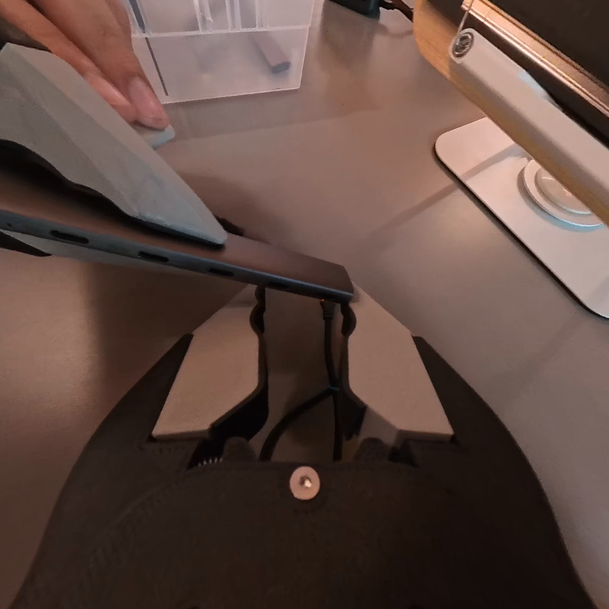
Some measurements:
1. What depth would a depth sensor at the camera report for the point at (17, 299)? Report lengths in cm. No need to be exact.
By my estimate, the point at (17, 299) is 17 centimeters from the camera.
2. Say how far the point at (185, 160) is from the point at (17, 299). Report lengths in cm. No need to be exact.
A straight line from the point at (185, 160) to the point at (17, 299) would be 16 centimeters long.
3. The point at (504, 343) is how far from the camera? Report lengths in cm. No need to be exact.
The point at (504, 343) appears at a camera distance of 19 centimeters.
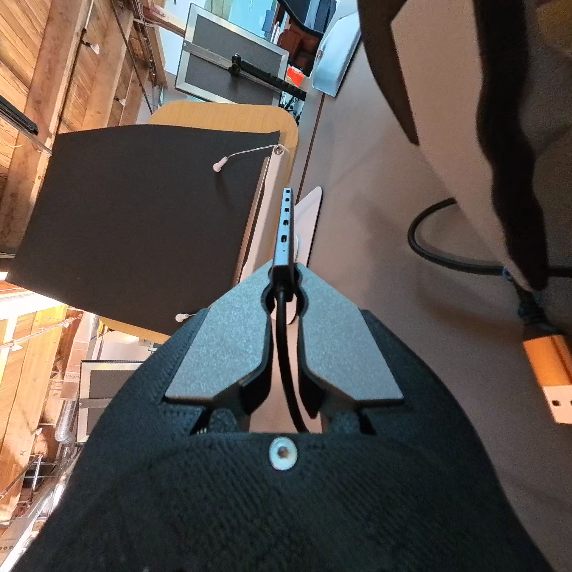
4. What depth would a depth sensor at the camera report for the point at (129, 234)? Report lengths in cm. No need to be exact.
By my estimate, the point at (129, 234) is 34 centimeters from the camera.
5. Say how far the point at (377, 97) is from the point at (65, 458). Report lengths in cm. No need to be exact.
A straight line from the point at (377, 97) to the point at (65, 458) would be 768 centimeters long.
6. The point at (65, 458) is how far from the camera? Report lengths in cm. No need to be exact.
The point at (65, 458) appears at a camera distance of 500 centimeters.
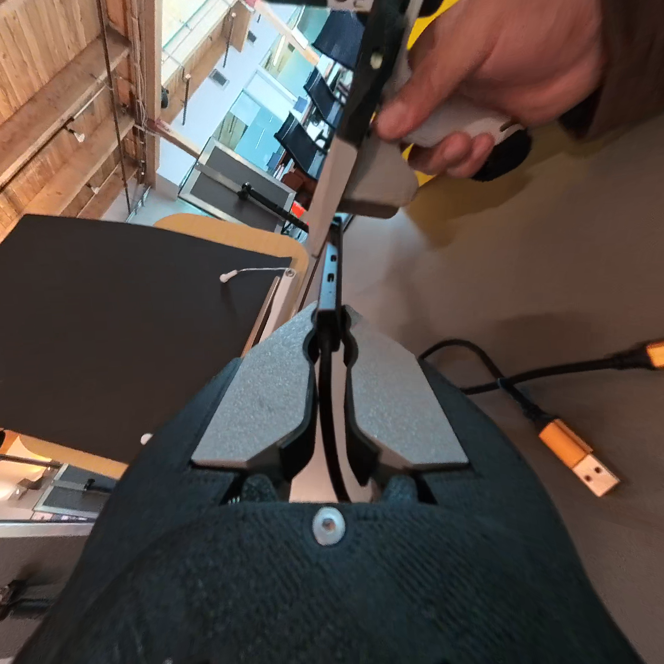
7. What depth would a depth sensor at the camera report for the point at (633, 159)? Report lengths in cm. No need to be exact.
By my estimate, the point at (633, 159) is 16 centimeters from the camera.
8. Say how far the point at (368, 538) is from the point at (286, 128). Report lengths in cm. No need to be exact.
A straight line from the point at (368, 538) to the point at (286, 128) would be 304 centimeters long.
9. The point at (574, 500) is how far from the camera? Report lengths in cm. No need to be exact.
The point at (574, 500) appears at a camera distance of 12 centimeters.
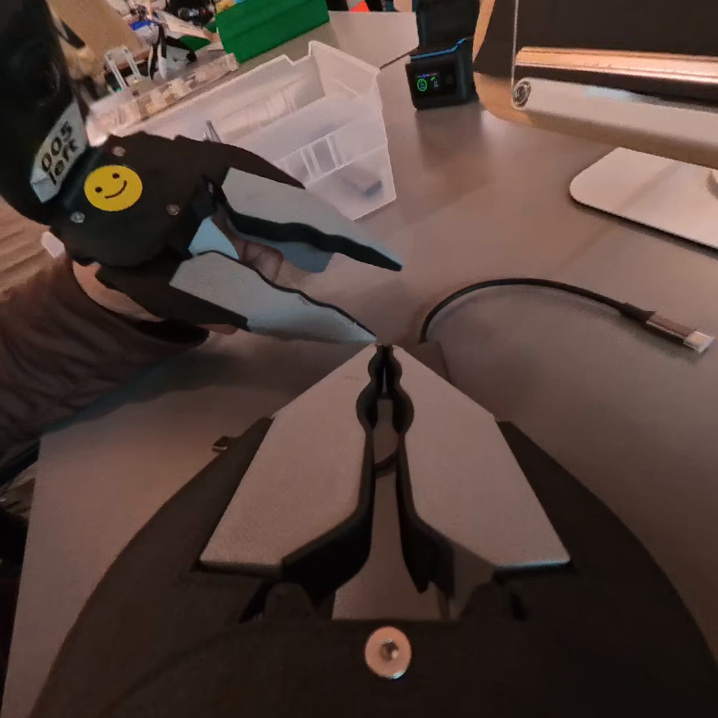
10. What depth would a depth sensor at the camera report for the point at (247, 448)? Report lengths in cm. No need to be exact.
By my estimate, the point at (247, 448) is 9 centimeters from the camera.
11. Say how far the point at (120, 392) is from the point at (525, 273). Report lengths in cm. No need to be exact.
A straight line from the point at (120, 392) to the point at (525, 273) would be 33 centimeters long.
12. The point at (353, 338) is how far from the camera? Report lengths in cm. No need to be exact.
The point at (353, 338) appears at a camera distance of 20 centimeters.
